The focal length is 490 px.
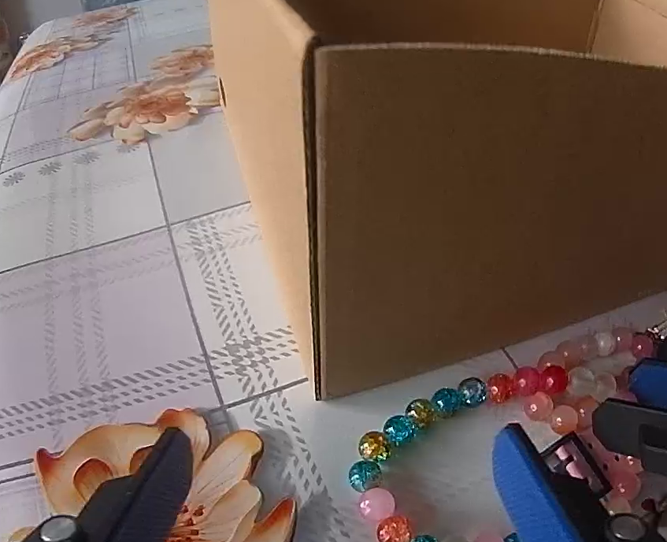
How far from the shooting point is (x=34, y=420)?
159 mm

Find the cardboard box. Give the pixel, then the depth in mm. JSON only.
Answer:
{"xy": [499, 203], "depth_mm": 120}

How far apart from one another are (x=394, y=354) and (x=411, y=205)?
2.57 inches

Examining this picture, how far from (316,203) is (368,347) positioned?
0.062 meters

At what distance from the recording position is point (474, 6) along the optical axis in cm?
27.2

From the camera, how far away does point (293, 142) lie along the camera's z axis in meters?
0.106

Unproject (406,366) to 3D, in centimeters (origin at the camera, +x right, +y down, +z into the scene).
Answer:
(2.7, 3.5, 17.2)

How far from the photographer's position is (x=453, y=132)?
0.099 metres

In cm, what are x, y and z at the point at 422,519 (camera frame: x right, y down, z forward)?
(2.9, 8.2, 14.3)

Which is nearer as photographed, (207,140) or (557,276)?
(557,276)

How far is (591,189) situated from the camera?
12.7 centimetres

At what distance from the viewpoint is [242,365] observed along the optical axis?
0.607 ft

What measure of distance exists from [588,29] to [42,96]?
1.479 feet

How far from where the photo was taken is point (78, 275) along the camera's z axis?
0.214m

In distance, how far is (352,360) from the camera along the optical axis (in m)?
0.156

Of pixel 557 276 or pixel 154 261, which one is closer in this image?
pixel 557 276

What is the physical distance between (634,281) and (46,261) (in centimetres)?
28.4

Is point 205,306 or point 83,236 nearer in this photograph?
point 205,306
